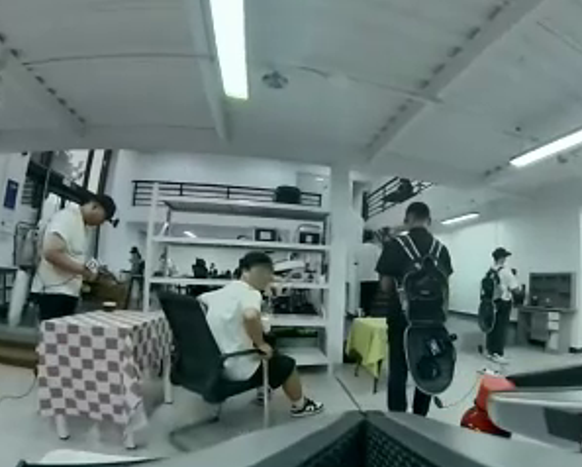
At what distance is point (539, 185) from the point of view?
13.552 ft

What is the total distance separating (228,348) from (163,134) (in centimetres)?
320.5

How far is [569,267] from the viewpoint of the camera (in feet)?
11.354

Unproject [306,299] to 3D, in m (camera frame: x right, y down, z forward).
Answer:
(0.220, 1.006, 4.519)

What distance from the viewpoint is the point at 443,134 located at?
10.841ft

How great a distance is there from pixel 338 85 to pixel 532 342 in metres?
5.268

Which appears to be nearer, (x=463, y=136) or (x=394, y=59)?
(x=394, y=59)

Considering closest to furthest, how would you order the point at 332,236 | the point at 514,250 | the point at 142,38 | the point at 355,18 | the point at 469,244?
the point at 355,18 < the point at 142,38 < the point at 332,236 < the point at 514,250 < the point at 469,244

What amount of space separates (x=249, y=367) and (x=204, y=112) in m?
2.939

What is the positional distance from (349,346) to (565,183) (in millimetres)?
4551

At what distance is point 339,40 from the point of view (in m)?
2.175

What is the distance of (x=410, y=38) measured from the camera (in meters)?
1.996

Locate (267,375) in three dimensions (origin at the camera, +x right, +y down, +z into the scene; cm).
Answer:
(-18.1, 90.5, 181.3)

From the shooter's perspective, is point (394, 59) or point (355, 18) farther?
point (394, 59)

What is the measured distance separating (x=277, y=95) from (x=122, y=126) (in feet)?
7.370

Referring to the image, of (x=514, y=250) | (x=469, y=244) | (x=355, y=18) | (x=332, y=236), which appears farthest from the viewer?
(x=469, y=244)

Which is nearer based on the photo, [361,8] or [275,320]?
[361,8]

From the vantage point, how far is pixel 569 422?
9.9cm

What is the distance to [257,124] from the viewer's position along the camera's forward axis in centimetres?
371.4

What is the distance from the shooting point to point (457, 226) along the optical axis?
6068mm

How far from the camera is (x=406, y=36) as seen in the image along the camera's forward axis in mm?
1989

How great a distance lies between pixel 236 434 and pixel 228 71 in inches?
101.47

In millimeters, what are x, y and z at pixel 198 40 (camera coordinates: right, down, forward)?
(-717, -1393, 2045)
